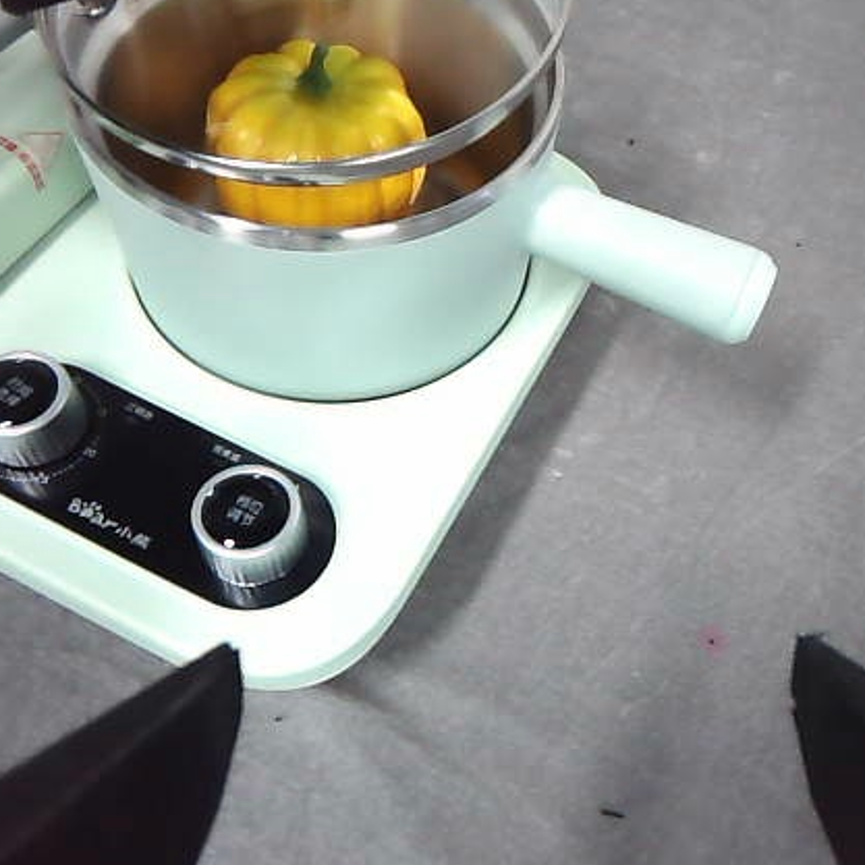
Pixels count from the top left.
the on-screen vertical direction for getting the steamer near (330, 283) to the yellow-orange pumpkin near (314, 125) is up
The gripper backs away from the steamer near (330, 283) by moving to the right.
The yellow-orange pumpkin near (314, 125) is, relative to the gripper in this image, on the left.
